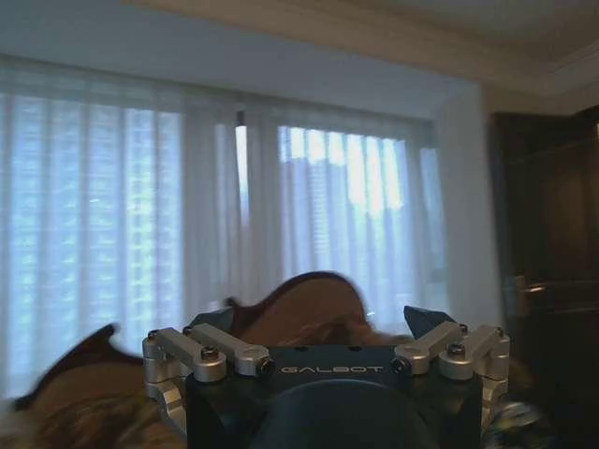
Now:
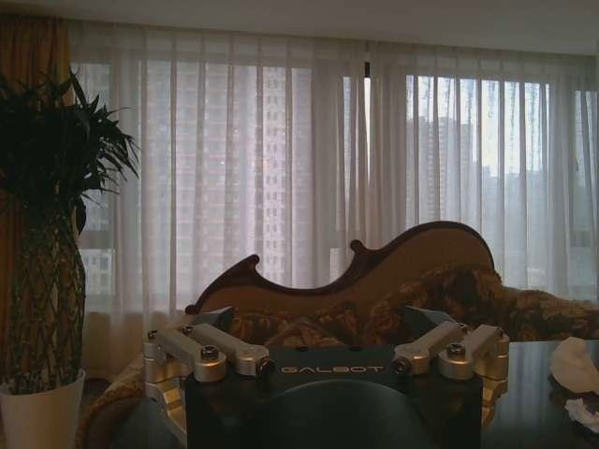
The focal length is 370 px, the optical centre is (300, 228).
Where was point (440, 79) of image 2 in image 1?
[310, 132]
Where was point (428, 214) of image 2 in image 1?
[305, 261]
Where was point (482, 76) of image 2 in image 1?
[347, 131]
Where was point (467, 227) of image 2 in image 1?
[341, 275]
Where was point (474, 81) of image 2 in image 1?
[340, 135]
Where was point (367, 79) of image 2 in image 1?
[241, 128]
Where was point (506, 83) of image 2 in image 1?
[367, 139]
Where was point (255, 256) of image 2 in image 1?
[113, 326]
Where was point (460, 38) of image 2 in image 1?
[325, 97]
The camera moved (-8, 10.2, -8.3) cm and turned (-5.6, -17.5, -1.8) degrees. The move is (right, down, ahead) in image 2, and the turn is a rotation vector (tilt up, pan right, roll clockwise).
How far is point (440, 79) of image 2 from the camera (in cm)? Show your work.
In image 1: (310, 132)
Lens distortion: small
Without the rotation = (310, 132) rotated by (5.6, 17.5, 1.8) degrees = (434, 87)
Disparity in y = 87 − 79 = 8 px, too small to triangulate
Estimated depth ≈ 275.9 cm
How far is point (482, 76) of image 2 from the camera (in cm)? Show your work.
In image 1: (347, 131)
Lens distortion: small
Without the rotation = (347, 131) rotated by (5.6, 17.5, 1.8) degrees = (479, 83)
Disparity in y = 83 − 76 = 7 px, too small to triangulate
Estimated depth ≈ 279.6 cm
